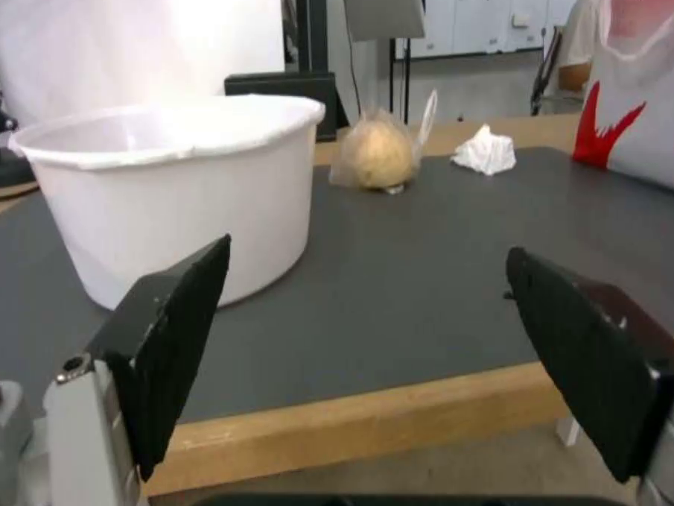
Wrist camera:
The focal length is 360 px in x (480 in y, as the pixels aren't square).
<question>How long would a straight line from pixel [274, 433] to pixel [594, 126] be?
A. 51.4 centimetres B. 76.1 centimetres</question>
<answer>A</answer>
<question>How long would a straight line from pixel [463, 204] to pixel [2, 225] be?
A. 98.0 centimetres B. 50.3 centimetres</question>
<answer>B</answer>
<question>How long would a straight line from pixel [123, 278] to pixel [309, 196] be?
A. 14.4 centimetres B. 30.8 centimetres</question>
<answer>A</answer>
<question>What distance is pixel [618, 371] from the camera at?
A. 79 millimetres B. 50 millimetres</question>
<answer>A</answer>
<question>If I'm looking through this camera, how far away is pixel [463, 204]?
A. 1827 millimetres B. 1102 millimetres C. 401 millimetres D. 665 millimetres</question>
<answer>C</answer>
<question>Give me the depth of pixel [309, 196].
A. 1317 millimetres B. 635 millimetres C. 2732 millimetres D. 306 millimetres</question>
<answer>D</answer>
